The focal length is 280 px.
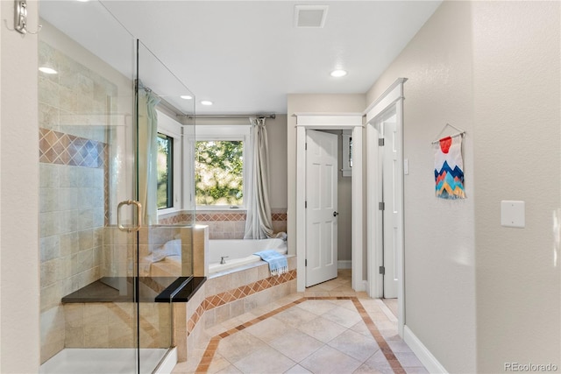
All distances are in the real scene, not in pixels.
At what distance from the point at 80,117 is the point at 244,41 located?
1.24 meters

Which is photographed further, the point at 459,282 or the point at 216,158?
the point at 216,158

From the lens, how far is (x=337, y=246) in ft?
12.6

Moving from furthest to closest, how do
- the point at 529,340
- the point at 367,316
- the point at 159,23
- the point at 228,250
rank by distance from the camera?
the point at 228,250 > the point at 367,316 > the point at 159,23 > the point at 529,340

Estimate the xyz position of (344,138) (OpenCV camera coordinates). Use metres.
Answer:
(0.99, -0.74, 4.24)

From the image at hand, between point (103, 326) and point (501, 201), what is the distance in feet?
7.73

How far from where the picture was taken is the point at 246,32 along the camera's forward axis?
1962 millimetres

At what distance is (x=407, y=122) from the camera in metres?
2.16

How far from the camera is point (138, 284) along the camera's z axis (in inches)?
71.6

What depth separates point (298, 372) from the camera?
184 centimetres

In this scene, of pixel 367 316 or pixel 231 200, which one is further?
pixel 231 200

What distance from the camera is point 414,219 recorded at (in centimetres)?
207

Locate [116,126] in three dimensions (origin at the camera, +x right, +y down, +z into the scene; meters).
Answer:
(-1.16, -0.43, 1.96)

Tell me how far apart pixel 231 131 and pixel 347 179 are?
1.92 meters

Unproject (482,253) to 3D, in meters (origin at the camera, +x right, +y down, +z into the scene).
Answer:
(1.02, 0.34, 1.40)

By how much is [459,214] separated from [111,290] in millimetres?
2191

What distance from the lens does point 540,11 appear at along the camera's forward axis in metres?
1.18

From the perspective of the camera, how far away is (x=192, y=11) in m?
1.72

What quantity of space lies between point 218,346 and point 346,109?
274 centimetres

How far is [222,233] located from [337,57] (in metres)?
2.96

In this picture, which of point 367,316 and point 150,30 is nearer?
point 150,30

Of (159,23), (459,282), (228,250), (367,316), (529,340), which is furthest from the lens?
(228,250)

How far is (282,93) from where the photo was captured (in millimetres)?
3270
